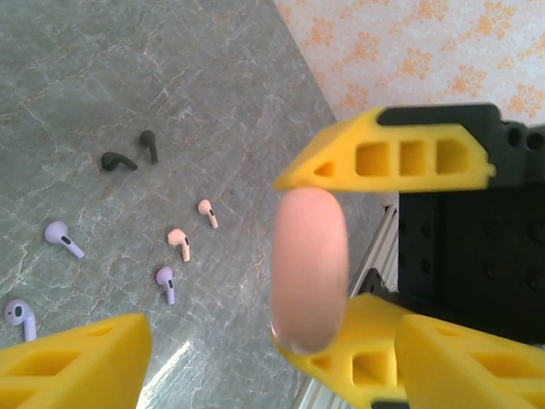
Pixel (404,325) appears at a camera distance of 3.5in.
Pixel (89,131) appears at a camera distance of 11.4in.
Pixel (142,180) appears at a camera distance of 12.4in.
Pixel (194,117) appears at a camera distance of 15.2in.
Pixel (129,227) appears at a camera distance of 11.5in.
